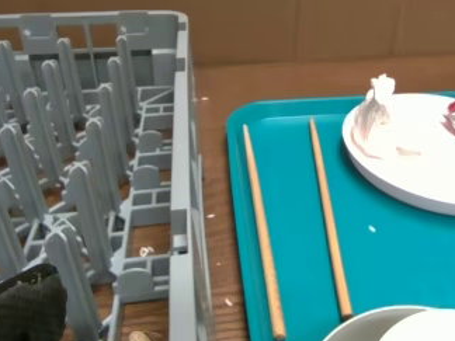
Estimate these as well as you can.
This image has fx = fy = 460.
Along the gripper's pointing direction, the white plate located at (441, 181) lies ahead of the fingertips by 26.1 centimetres.
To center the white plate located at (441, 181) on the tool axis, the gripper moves 13.5 centimetres to the right and 14.1 centimetres down.
